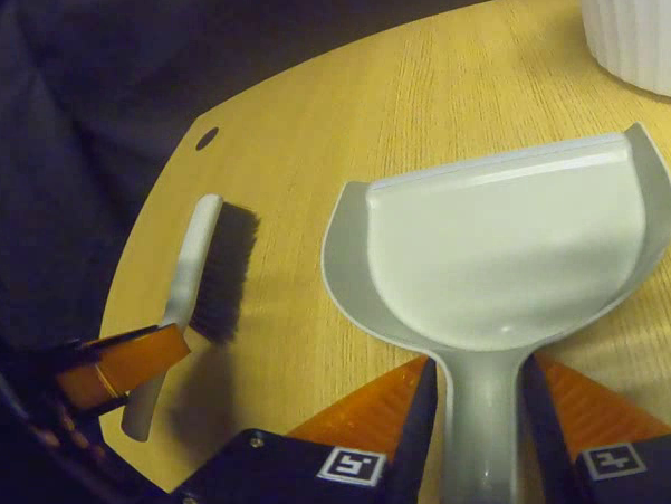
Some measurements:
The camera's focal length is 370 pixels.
What depth would a depth sensor at the camera report for the point at (257, 82)?

570mm

Estimate the real-world distance between the dustpan located at (497, 246) and the point at (471, 498).

136mm

At what distance from the camera does the point at (471, 498) appear?

97mm

i need the depth for the dustpan located at (497, 246)

171mm

Find the depth of the point at (492, 295).

161mm

Camera distance of the point at (587, 202)?

149mm

Please give distance of the point at (540, 429) from the point at (257, 82).

653mm

